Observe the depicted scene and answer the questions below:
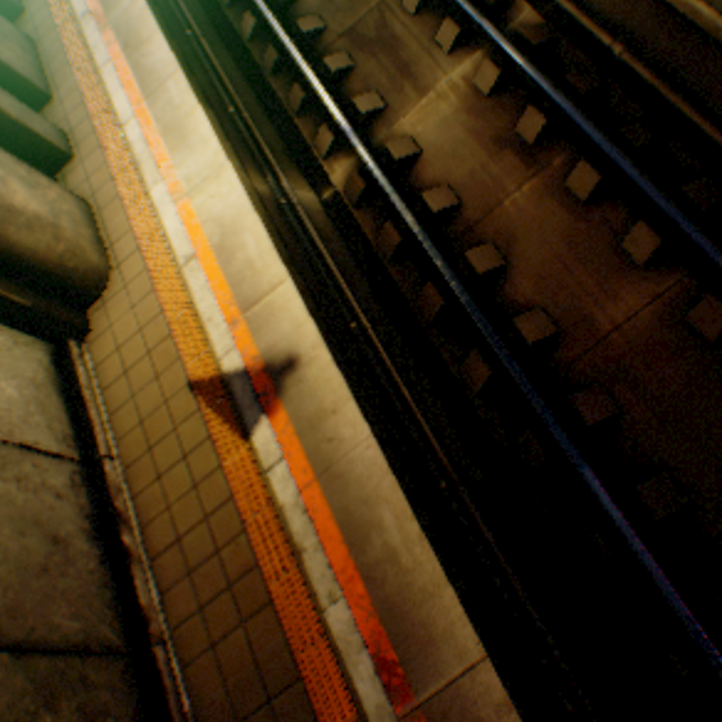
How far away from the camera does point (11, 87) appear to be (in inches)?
435

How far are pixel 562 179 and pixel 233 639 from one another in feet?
17.8

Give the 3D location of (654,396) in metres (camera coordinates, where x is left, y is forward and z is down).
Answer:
(-2.63, 6.90, 0.30)

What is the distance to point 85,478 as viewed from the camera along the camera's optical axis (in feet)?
26.4

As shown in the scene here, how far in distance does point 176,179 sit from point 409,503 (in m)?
5.10

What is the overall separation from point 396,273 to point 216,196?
7.23 feet

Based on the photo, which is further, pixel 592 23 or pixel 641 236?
pixel 592 23

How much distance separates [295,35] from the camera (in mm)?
10885

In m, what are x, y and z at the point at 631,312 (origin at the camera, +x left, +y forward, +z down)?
(-2.57, 7.25, -0.47)

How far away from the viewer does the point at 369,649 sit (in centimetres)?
626

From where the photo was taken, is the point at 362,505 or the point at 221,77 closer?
the point at 362,505

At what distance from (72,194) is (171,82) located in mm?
1892

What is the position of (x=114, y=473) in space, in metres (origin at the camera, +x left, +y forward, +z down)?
(2.39, 8.20, 1.07)

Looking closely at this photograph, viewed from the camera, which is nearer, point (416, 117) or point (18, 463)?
point (18, 463)

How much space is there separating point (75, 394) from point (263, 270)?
8.10 feet

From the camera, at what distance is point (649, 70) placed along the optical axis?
7.66 meters

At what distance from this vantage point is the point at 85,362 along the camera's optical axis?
29.7 ft

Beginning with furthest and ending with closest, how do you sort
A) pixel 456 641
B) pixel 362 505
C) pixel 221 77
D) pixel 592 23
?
pixel 221 77
pixel 592 23
pixel 362 505
pixel 456 641

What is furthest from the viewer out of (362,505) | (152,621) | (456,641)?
(152,621)

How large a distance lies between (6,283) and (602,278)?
605cm

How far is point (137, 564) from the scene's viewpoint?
760cm

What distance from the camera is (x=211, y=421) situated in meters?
7.84

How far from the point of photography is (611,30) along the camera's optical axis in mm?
8170
